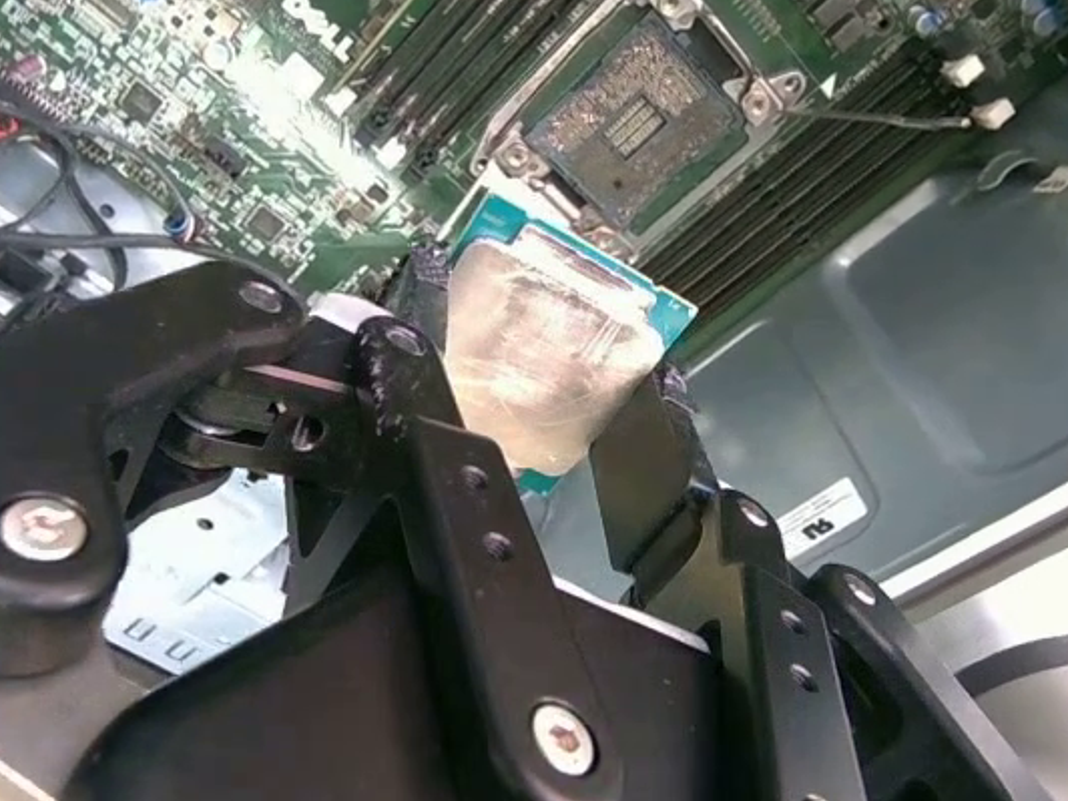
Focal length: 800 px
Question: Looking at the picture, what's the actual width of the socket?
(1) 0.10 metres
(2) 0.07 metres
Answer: 2

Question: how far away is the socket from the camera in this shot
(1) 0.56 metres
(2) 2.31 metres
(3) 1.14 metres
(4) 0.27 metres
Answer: 4

